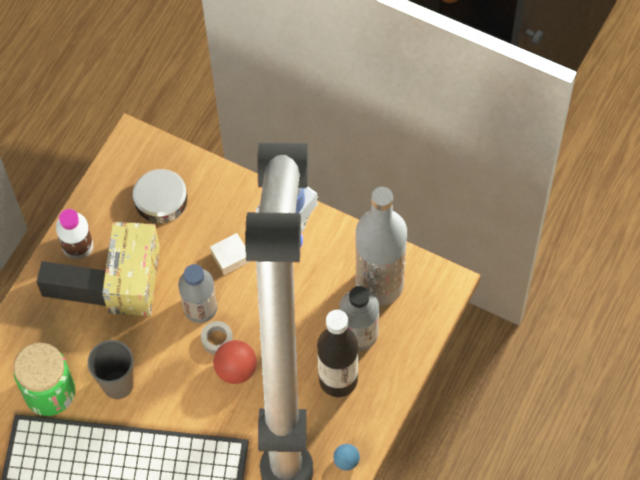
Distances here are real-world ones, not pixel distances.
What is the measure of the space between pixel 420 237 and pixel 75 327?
0.919 m

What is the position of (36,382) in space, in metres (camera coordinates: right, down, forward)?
(-0.416, 0.209, 2.607)

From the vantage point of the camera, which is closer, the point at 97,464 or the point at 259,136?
the point at 97,464

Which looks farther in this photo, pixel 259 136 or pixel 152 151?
pixel 259 136

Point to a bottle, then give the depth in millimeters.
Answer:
[381, 249], 2599 millimeters

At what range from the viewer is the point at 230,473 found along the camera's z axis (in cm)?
264.2

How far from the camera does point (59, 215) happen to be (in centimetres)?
273.9

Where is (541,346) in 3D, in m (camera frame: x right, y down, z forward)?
(0.445, 0.214, 3.574)

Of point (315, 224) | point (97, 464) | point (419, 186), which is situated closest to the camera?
point (97, 464)

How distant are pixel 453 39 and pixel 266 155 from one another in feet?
1.833

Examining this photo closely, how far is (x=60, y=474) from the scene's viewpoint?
104.17 inches

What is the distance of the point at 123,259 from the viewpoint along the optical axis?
8.956 feet

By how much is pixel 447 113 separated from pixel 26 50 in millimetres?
1260

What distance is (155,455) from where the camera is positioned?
2.656m

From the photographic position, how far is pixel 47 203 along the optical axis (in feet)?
12.254

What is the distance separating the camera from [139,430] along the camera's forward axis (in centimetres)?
267.7

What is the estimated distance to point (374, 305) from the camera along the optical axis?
2.651 meters

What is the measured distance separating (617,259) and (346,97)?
2.710 feet
